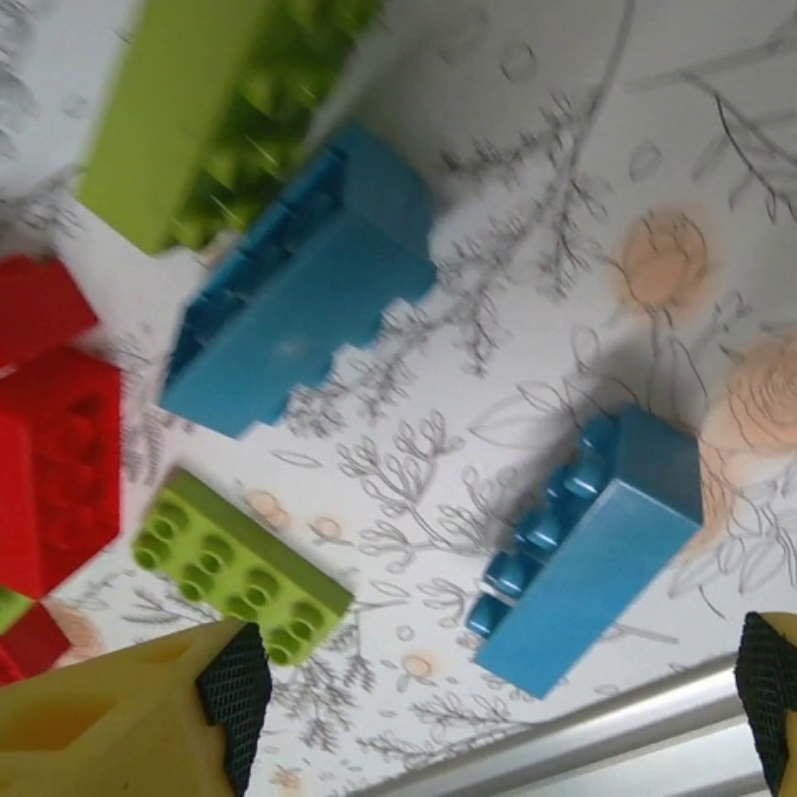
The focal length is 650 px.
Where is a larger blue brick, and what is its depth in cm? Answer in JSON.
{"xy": [299, 308], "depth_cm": 11.8}
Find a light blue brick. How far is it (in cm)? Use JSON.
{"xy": [598, 548], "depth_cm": 12.6}
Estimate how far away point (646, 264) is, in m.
0.13
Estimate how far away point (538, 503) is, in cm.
16.3
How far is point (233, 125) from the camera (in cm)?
11.2
